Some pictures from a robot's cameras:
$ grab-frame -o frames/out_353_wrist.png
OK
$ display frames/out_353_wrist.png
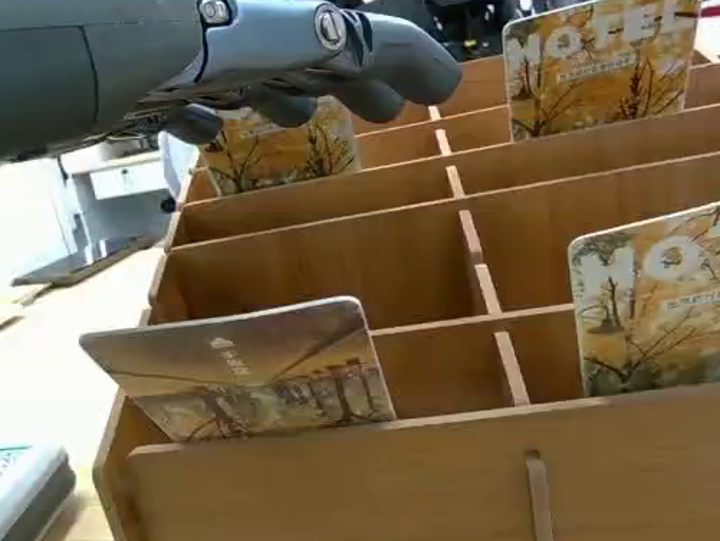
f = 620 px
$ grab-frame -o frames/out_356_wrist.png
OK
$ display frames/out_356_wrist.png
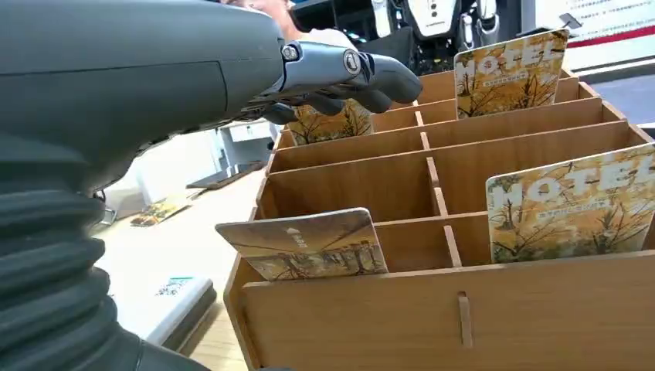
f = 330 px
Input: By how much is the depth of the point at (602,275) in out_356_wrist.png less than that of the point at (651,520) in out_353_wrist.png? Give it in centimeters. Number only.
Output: 2.4
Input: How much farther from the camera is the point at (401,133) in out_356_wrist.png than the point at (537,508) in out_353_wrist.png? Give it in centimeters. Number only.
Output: 6.5
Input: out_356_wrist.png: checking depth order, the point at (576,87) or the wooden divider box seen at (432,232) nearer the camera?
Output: wooden divider box seen at (432,232)
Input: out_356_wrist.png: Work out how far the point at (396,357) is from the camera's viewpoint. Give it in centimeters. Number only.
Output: 14.6
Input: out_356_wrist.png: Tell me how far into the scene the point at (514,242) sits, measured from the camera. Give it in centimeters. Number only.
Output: 12.6
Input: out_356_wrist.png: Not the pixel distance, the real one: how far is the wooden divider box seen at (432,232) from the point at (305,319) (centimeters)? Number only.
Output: 6.9
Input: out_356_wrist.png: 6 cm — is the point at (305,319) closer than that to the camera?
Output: Nope.
